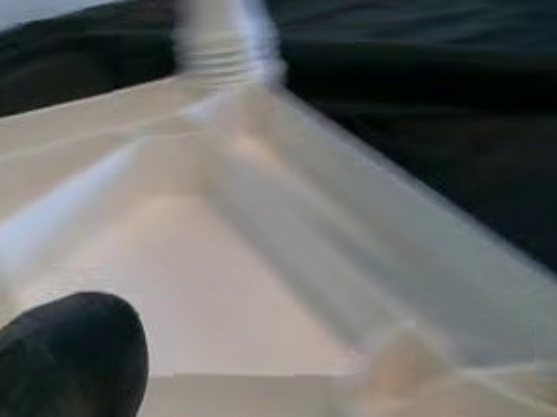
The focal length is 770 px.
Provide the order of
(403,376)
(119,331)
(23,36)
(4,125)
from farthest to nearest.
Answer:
(23,36) → (4,125) → (403,376) → (119,331)

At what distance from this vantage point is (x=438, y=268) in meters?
0.279

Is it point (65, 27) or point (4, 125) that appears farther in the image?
point (65, 27)

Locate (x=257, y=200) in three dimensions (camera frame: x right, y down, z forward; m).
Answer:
(-0.009, -0.003, 0.343)

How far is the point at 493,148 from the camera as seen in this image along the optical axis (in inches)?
15.46

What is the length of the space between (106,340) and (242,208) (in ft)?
0.836

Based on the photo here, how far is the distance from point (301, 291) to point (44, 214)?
0.119m

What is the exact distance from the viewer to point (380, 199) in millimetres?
324

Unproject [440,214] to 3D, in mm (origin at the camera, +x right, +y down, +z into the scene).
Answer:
(62, 2, 289)

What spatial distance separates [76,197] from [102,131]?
0.058m

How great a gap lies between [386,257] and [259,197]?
2.92 inches

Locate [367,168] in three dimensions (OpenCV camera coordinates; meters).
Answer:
(0.039, -0.017, 0.332)

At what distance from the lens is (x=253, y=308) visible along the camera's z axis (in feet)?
0.930

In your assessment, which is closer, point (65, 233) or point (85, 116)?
point (65, 233)

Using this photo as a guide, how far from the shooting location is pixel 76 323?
0.088 meters

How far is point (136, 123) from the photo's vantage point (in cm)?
40.5

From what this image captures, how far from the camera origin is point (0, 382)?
0.232 ft

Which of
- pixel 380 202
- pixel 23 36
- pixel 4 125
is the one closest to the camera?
pixel 380 202

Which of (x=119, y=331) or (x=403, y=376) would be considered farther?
(x=403, y=376)

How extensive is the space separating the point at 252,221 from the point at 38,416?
266 millimetres

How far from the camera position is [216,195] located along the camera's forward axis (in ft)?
1.188

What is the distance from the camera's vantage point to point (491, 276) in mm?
261

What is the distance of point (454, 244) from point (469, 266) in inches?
0.50
